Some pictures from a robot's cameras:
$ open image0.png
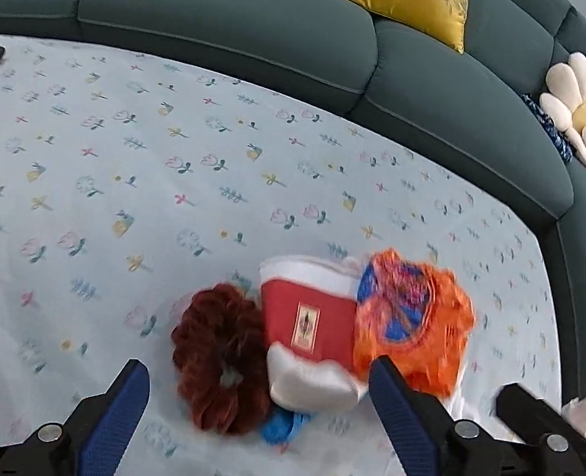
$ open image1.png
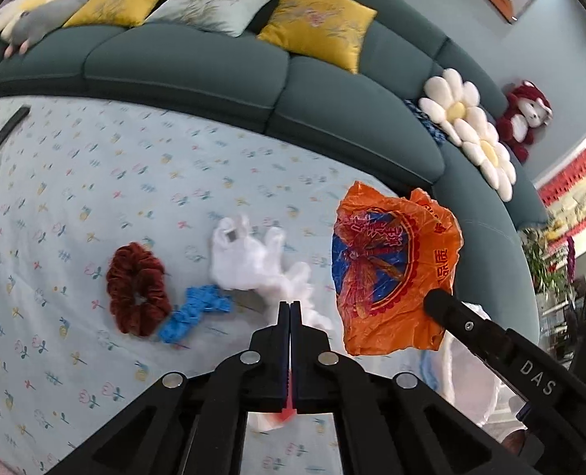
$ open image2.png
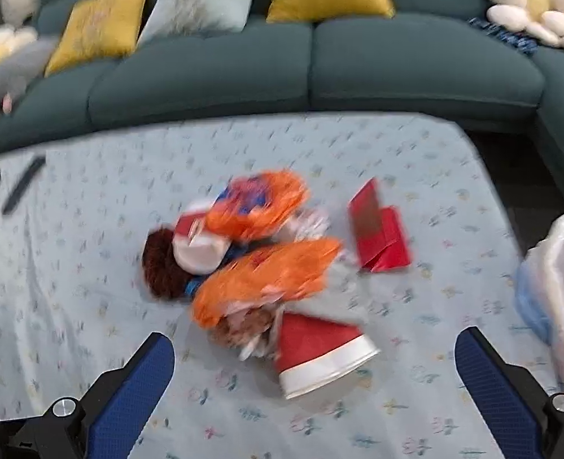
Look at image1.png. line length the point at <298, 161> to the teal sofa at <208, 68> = 19.2 in
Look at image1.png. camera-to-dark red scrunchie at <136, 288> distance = 8.0 in
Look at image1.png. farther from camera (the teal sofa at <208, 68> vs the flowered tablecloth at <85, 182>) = the teal sofa
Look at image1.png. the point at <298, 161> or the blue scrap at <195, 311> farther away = the point at <298, 161>
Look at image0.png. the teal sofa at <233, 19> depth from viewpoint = 24.3 in
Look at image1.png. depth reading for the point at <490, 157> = 40.2 in
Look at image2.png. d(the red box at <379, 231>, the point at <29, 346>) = 17.0 in
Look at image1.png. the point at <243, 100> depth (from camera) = 25.7 in
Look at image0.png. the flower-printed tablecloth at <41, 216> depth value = 8.2 in
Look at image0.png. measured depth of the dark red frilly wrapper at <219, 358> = 7.4 in
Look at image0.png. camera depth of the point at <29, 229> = 7.9 in
